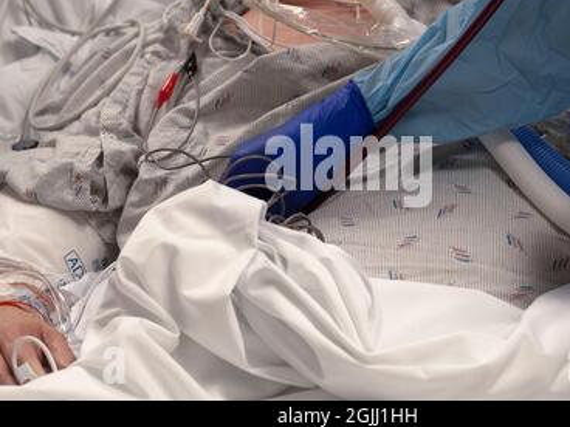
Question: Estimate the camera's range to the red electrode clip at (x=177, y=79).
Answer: 114.9 cm

